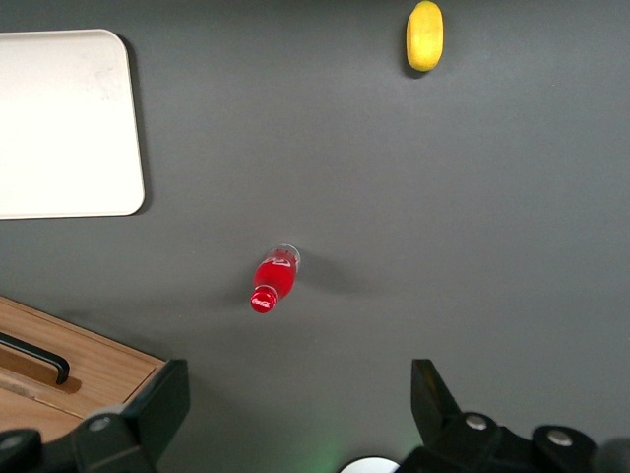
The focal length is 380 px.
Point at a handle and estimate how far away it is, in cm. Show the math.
Pixel: (7, 340)
Edges: (7, 334), (68, 376)
Size in pixels = √((68 - 7)² + (376 - 334)²) = 74 px
Actual size ≈ 10.7 cm
Distance = focal length × actual size / size in pixels = 380 × 10.7 / 74 = 54.9 cm
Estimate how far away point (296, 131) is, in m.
0.581
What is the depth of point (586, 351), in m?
0.648
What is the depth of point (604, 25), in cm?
55.0
